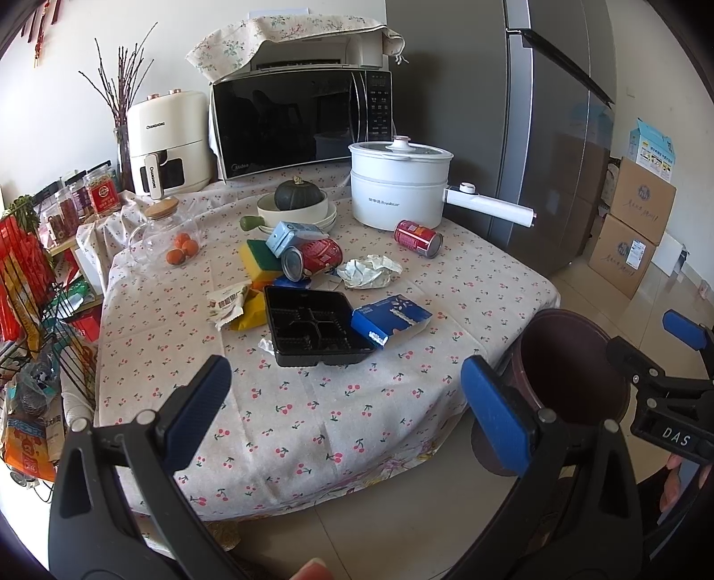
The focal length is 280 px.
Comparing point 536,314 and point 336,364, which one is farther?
point 536,314

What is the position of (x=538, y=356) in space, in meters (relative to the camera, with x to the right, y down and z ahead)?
(0.390, 0.152, 0.436)

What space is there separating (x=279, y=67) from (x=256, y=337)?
22.48 inches

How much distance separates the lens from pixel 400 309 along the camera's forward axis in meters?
0.33

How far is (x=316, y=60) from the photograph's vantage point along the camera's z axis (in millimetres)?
534

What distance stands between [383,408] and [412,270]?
10.39 inches

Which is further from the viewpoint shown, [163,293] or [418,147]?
[418,147]

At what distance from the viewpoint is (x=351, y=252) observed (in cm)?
51.4

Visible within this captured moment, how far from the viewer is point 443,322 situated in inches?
13.80

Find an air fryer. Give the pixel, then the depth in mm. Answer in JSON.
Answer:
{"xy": [167, 142], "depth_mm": 515}

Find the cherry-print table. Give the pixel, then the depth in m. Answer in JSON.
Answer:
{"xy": [312, 401], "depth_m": 0.275}

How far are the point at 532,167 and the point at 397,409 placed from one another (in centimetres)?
60.0

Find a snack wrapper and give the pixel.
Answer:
[227,303]

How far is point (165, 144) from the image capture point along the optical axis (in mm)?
515

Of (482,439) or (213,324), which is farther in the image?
(482,439)

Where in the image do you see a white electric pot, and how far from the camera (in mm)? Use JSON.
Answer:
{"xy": [399, 187], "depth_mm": 502}

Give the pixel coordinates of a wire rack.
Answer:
[40, 290]

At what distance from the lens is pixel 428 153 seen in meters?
0.53

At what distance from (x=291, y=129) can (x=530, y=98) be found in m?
0.56

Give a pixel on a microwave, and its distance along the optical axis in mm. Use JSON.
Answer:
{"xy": [301, 122], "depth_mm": 568}

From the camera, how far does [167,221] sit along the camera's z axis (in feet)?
1.52

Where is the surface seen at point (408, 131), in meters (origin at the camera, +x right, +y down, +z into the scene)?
(0.218, -0.514, 0.828)

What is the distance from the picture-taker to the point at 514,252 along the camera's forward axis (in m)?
0.64
